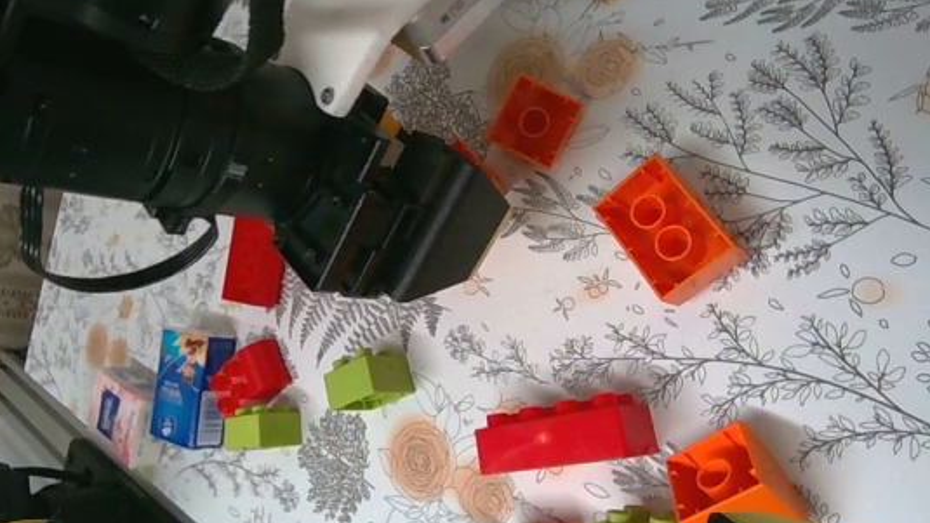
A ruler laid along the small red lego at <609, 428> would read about 68 mm.
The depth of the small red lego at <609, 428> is 245 mm.
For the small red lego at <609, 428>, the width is 24 mm.
